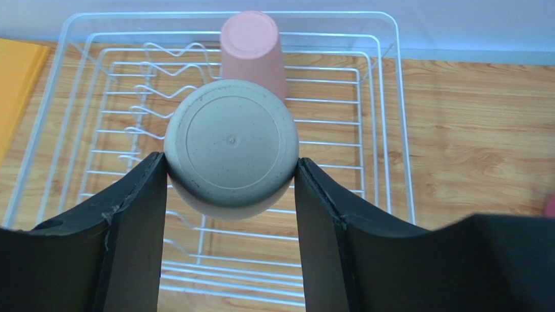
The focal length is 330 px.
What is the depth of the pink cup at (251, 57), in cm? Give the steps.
Real span ≈ 6.7 cm
Edges: (221, 59), (283, 55)
Apparent span = √((283 − 221)² + (59 − 55)²) = 62 px
Distance from the camera = focal length × real span ÷ apparent span = 330 × 6.7 ÷ 62 = 35.7 cm
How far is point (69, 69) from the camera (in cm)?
53.8
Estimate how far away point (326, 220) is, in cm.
8.8
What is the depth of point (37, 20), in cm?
53.1
